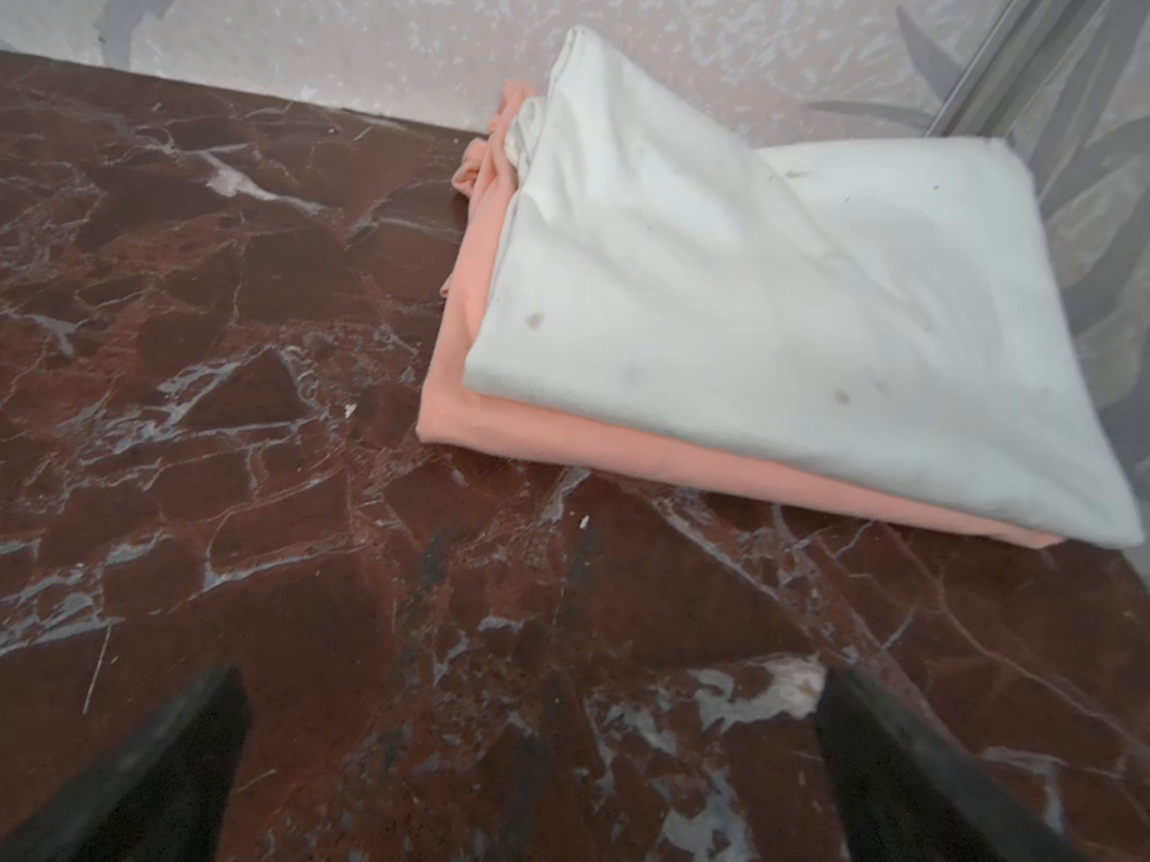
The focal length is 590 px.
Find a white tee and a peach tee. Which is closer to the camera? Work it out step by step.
White tee: pixel (793, 303), depth ≈ 24.9 cm
Peach tee: pixel (613, 446), depth ≈ 22.1 cm
Comparison: 22.1 < 24.9
Answer: peach tee
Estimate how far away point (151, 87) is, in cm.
37.3
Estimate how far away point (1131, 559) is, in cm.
31.0
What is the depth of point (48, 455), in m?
0.203
